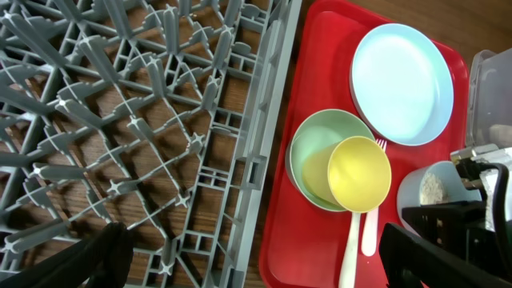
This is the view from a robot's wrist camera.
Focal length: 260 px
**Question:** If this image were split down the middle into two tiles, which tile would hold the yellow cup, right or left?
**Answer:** Right.

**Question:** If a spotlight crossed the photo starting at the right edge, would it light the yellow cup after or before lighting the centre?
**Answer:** Before.

